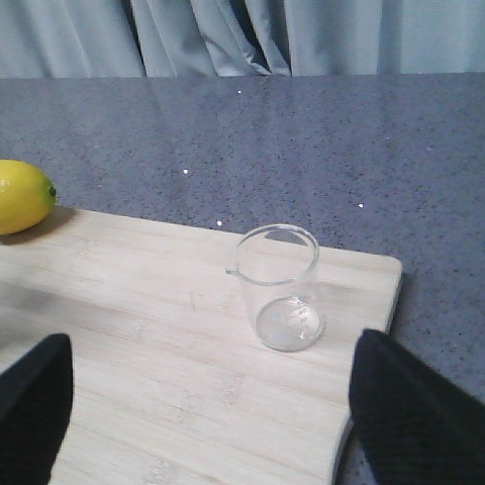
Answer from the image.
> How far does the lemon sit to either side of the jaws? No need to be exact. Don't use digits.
Left one hundred seventy-three millimetres
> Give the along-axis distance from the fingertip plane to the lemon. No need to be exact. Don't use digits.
Two hundred ninety-six millimetres
